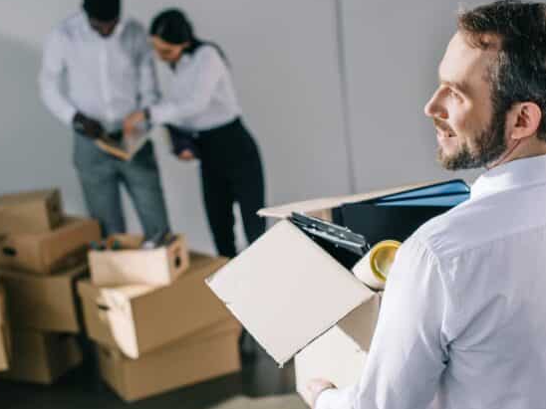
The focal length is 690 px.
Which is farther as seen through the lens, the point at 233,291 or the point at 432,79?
the point at 432,79

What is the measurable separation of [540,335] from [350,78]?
10.0ft

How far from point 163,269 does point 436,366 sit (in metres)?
1.60

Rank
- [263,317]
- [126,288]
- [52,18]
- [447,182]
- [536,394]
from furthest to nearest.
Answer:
[52,18] > [126,288] > [447,182] > [263,317] > [536,394]

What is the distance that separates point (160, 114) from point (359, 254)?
1.86 metres

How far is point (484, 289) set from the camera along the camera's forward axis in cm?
84

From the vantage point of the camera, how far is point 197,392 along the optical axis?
253 centimetres

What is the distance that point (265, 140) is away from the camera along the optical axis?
3791 millimetres

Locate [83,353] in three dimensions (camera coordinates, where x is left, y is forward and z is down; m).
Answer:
(0.81, 2.97, 0.64)

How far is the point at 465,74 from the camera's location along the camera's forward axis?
90 cm

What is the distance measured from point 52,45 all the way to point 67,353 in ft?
4.38

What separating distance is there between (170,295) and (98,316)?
0.31m

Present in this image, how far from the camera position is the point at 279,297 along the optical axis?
1182 mm

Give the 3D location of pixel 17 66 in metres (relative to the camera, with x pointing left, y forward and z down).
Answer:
(1.26, 3.43, -0.68)

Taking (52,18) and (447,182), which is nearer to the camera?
(447,182)

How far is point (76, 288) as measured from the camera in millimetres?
2595

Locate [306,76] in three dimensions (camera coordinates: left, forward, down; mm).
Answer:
(-182, 3757, -702)

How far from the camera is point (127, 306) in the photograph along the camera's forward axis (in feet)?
7.65

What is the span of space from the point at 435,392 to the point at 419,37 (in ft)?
10.2

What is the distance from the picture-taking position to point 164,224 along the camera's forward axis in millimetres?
3225

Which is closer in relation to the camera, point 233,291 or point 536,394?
point 536,394

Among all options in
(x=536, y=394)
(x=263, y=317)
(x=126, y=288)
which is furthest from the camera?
(x=126, y=288)

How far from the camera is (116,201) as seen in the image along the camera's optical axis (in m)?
3.18
